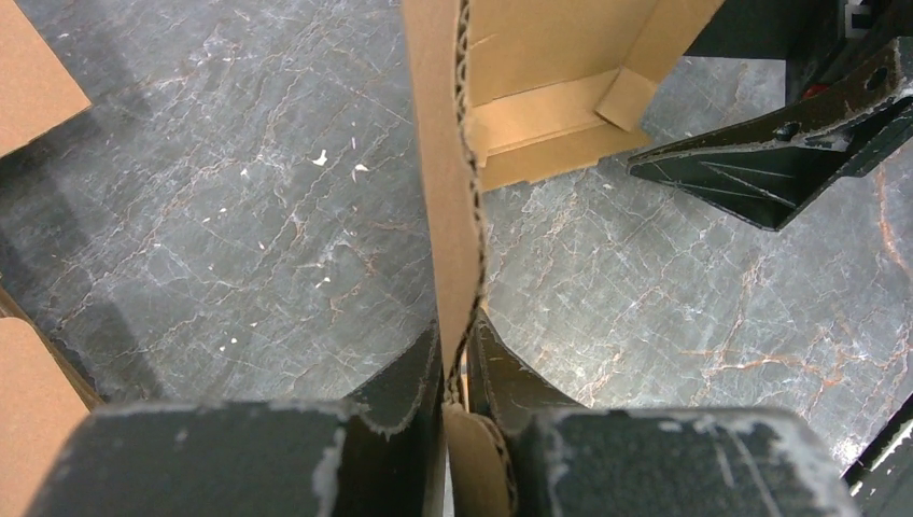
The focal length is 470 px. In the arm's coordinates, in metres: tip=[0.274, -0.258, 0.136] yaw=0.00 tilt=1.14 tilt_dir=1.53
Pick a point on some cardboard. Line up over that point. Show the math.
Cardboard: at (42, 97)
Going straight down, the gripper lands at: (441, 346)
Offset right in the picture ~ -0.195 m
Offset up in the picture ~ 0.114 m
Picture right, in the arm's axes = (cos(yaw), sin(yaw)) = (cos(0.00), sin(0.00)) = (1.000, 0.000)
Picture up, in the arm's axes = (-sin(yaw), cos(yaw)) = (0.000, 1.000)
Move = offset right * picture right + offset up * picture up = -0.195 * (1.000, 0.000) + 0.114 * (0.000, 1.000) = (-0.195, 0.114) m
New position = tip + move = (0.274, -0.258) + (-0.195, 0.114) = (0.079, -0.144) m
Length of the move = sqrt((-0.195)**2 + 0.114**2) = 0.226 m
Lined up already (within 0.02 m)? 0.226 >= 0.02, so no
